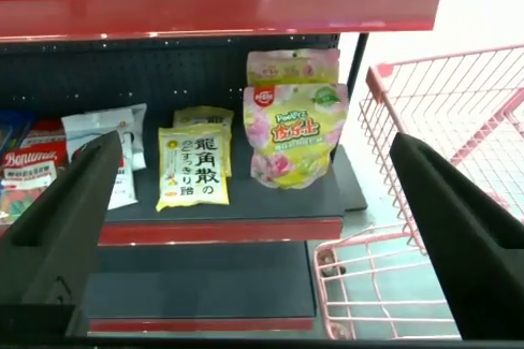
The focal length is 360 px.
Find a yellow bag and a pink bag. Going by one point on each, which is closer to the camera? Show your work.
Yellow bag: pixel (192, 166), depth ≈ 67.7 cm
Pink bag: pixel (296, 118), depth ≈ 58.6 cm
Comparison: 58.6 < 67.7
Closer to the camera: pink bag
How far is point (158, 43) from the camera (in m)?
0.691
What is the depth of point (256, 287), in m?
0.936
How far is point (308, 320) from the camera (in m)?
0.885
